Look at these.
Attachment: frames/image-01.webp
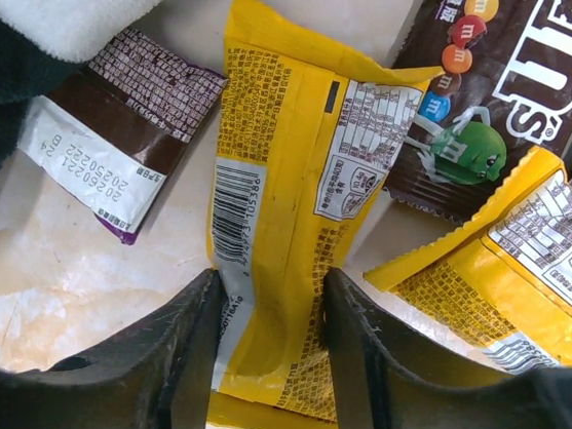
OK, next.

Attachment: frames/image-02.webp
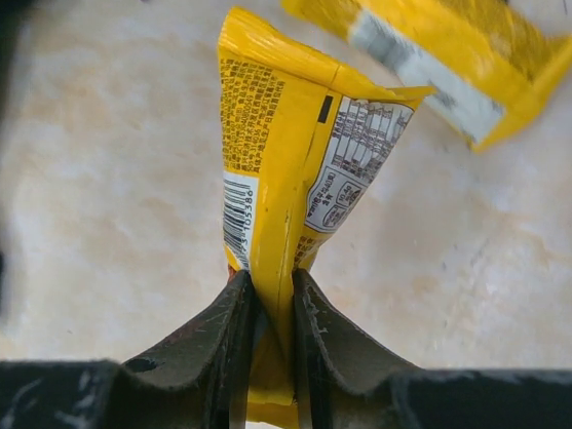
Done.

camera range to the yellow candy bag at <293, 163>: 12 cm
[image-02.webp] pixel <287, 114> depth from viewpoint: 12 cm
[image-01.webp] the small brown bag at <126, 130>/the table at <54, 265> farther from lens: the table
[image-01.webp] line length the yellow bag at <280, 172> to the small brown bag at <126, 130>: 5 cm
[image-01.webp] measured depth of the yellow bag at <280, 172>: 13 cm
